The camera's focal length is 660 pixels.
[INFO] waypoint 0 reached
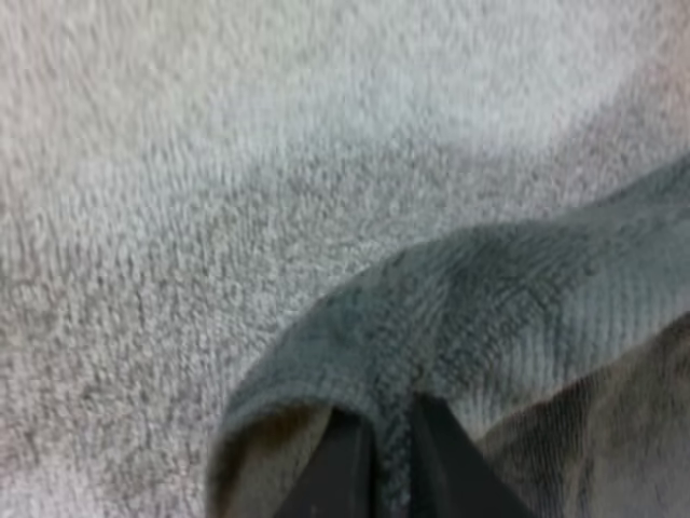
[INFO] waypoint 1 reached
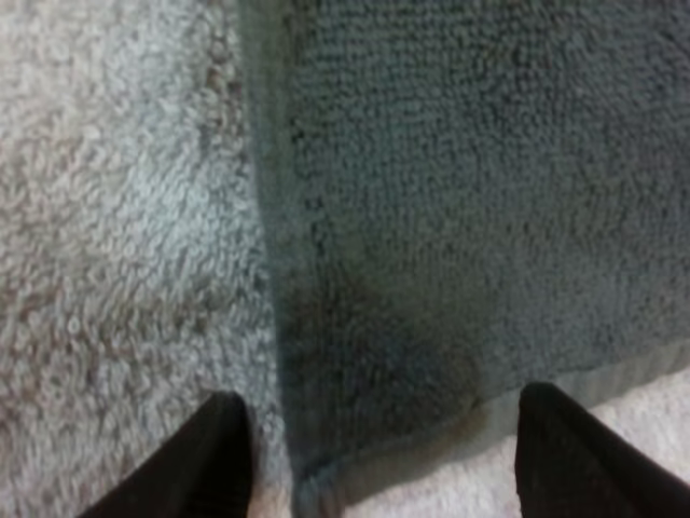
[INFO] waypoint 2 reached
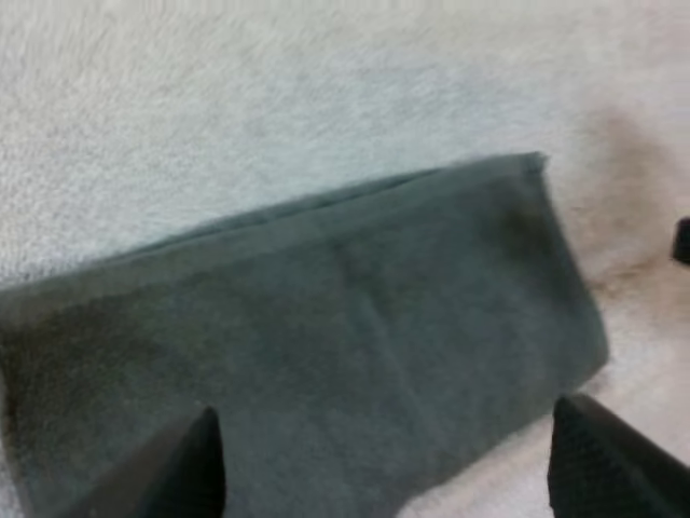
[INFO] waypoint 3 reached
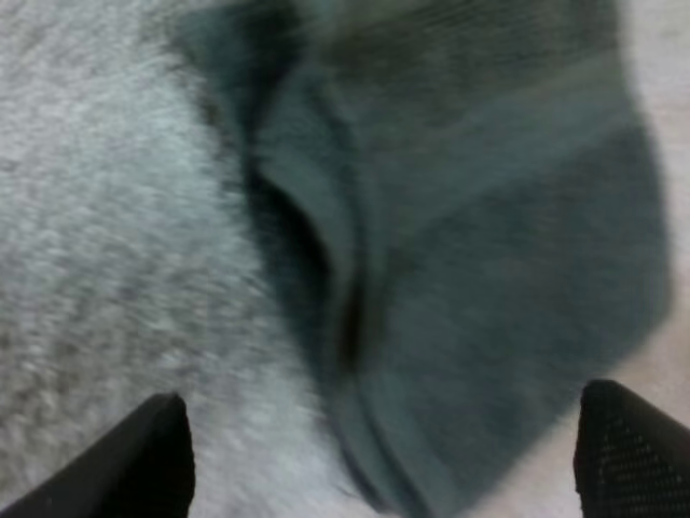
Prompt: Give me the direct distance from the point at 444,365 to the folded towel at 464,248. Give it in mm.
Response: 35 mm or so.

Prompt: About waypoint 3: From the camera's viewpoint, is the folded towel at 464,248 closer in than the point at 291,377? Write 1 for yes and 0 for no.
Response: 0

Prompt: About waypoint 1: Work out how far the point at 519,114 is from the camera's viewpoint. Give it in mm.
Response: I'd say 117 mm.

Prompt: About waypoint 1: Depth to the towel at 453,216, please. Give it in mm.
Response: Roughly 117 mm.

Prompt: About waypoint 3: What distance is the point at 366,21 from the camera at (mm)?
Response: Roughly 168 mm from the viewpoint.

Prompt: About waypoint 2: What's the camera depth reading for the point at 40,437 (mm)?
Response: The depth is 222 mm.

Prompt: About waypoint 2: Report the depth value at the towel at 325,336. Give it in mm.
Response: Around 293 mm.

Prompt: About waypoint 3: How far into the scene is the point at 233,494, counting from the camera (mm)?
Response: Roughly 148 mm from the viewpoint.

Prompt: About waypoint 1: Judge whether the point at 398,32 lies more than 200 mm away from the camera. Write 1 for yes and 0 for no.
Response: 0

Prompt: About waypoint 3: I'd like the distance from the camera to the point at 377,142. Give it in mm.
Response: 171 mm, roughly.

